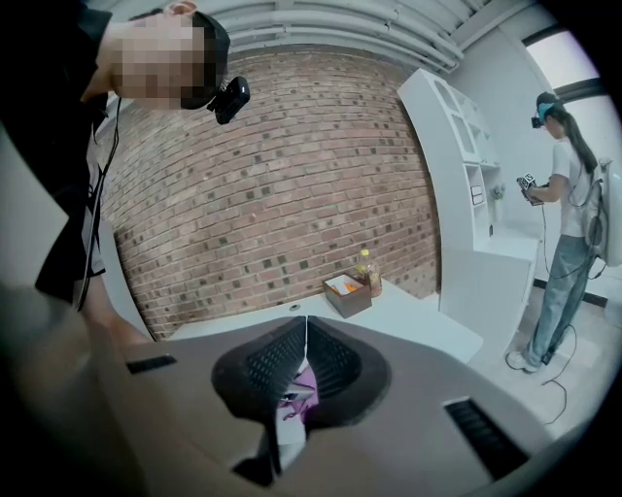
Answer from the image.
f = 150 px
How far off is the spot at (376, 168) from the spot at (370, 177), in inches? A rough figure will do.
Answer:
3 in
How far off is the spot at (211, 207) from the spot at (343, 225), in inches? A rough figure will do.
Answer:
27 in
How far off is the spot at (303, 118) from the spot at (424, 282), in inches? A rough figure will do.
Answer:
53 in
In this picture, how far from the camera is the spot at (376, 168), in inches? A rough figure will do.
Answer:
30 in
Which object, the spot at (370, 177) or the spot at (211, 207), has more distance to the camera?
Answer:
The spot at (370, 177)
Tell me how far into the scene the spot at (424, 282) sits, measured from the camera. Report lengths in inches. A rough figure will do.
Answer:
36 in
Distance of the spot at (343, 225) from camera < 10 in?
Answer:
No
For this image, determine the depth of the spot at (303, 118). Report lengths in inches. A rough figure will do.
Answer:
26 in
